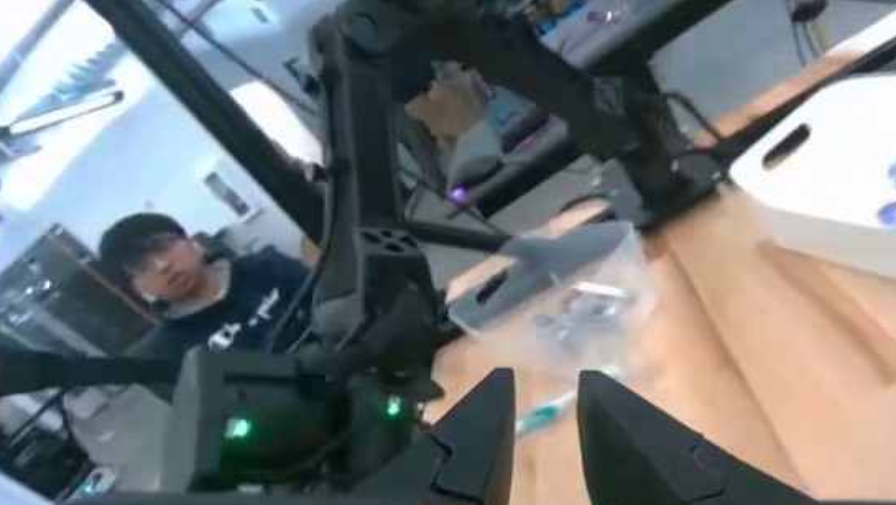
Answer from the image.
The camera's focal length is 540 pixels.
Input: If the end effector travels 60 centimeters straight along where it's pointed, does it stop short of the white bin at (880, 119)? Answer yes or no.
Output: no
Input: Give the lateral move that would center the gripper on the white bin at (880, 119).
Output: right 28 centimeters
